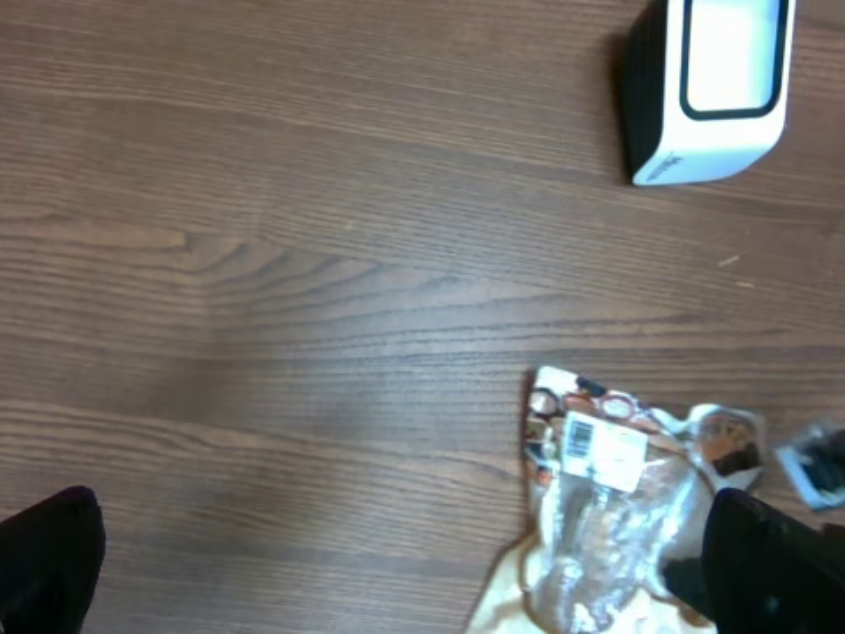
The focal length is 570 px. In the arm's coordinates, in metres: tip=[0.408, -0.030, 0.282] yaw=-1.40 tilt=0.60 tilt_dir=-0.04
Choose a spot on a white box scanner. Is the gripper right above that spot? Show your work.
White box scanner: at (706, 60)
Going straight down, the gripper lands at: (330, 426)
Error right in the picture ≈ 0.228 m
Error up in the picture ≈ 0.235 m
Picture right, in the arm's axes = (cos(yaw), sin(yaw)) = (cos(-1.40), sin(-1.40)) = (0.170, -0.985)
Picture up, in the arm's axes = (-sin(yaw), cos(yaw)) = (0.985, 0.170)
Move = error right · picture right + error up · picture up = 0.228 · (0.170, -0.985) + 0.235 · (0.985, 0.170) = (0.270, -0.185) m
Goal = tip + move = (0.408, -0.030) + (0.270, -0.185) = (0.678, -0.215) m
Length of the move = √(0.270² + (-0.185)²) = 0.327 m
Lined up (within 0.02 m)? 0.327 ≥ 0.02, so no
